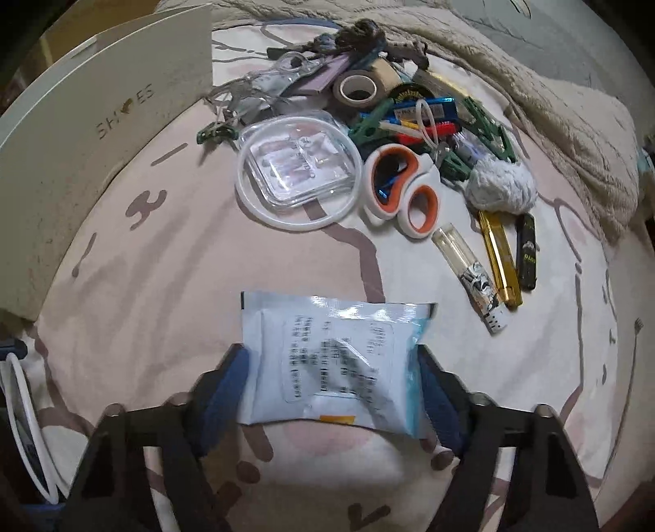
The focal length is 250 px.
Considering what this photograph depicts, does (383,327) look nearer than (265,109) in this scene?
Yes

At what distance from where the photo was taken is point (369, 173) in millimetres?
127

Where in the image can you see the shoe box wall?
(82, 163)

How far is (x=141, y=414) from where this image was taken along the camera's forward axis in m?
0.058

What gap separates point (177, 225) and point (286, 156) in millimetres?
80

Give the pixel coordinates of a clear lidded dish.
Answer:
(298, 167)

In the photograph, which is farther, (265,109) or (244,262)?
(265,109)

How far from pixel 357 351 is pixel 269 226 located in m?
0.082

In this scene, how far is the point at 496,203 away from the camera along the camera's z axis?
146 mm

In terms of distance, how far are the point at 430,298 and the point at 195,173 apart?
170 mm

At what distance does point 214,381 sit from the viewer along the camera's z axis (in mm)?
78

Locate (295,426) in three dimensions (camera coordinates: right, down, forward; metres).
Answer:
(-0.015, 0.066, 0.101)

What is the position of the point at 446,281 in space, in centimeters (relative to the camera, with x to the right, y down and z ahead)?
(6.9, 0.0, 13.9)

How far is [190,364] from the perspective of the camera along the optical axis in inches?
4.09

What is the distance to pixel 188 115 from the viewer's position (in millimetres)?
169

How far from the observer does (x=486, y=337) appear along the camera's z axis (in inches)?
5.07

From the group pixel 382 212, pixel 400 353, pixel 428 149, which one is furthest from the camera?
pixel 428 149

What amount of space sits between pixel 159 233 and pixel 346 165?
123 millimetres

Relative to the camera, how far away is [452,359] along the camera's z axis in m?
0.122

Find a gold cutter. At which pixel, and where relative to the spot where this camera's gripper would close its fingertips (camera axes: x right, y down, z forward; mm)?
[499,257], offset (116, -53, 16)
